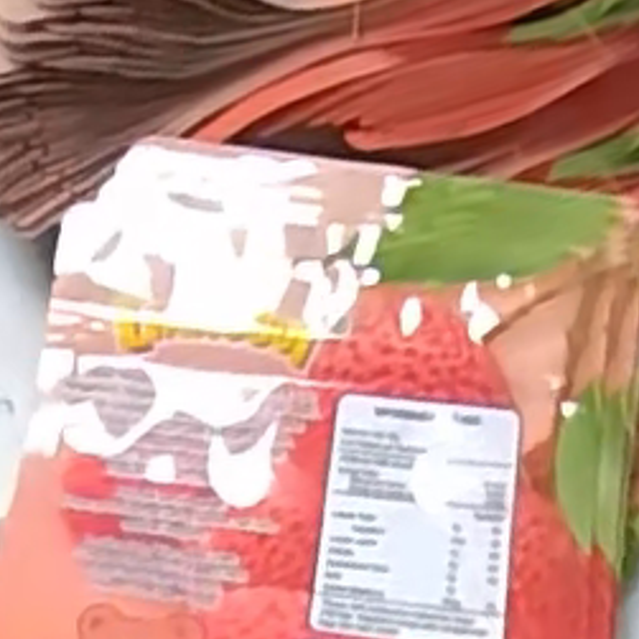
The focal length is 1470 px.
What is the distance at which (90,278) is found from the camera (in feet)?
1.380

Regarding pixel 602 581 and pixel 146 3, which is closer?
pixel 602 581

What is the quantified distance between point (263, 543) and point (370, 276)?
82 mm

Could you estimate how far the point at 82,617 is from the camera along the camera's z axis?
0.374 meters

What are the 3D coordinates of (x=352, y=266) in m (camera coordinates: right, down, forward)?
(0.009, -0.015, 0.418)

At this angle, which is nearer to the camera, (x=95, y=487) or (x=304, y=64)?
(x=95, y=487)

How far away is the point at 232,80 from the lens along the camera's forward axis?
47.2 centimetres

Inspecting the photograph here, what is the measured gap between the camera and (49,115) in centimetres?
45.4

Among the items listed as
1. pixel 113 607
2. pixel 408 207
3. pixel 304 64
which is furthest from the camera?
pixel 304 64

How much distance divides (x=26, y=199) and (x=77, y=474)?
4.36 inches

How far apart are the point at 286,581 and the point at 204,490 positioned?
0.035 metres

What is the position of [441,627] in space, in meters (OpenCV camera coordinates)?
(0.032, 0.080, 0.379)

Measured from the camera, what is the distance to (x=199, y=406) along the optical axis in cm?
40.7

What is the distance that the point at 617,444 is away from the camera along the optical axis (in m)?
0.396

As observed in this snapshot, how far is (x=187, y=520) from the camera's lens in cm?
39.8

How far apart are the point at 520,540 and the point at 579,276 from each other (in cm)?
7.5

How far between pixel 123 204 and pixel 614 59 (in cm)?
19.0

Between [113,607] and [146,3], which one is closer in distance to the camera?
[113,607]

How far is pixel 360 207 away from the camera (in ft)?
1.378

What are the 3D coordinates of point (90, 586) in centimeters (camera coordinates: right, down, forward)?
(-6.0, 7.0, 38.1)

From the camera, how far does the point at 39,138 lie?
1.505 ft

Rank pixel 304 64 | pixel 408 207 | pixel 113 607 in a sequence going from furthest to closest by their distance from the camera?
pixel 304 64 → pixel 408 207 → pixel 113 607

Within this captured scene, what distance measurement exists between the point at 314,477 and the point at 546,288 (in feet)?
0.270
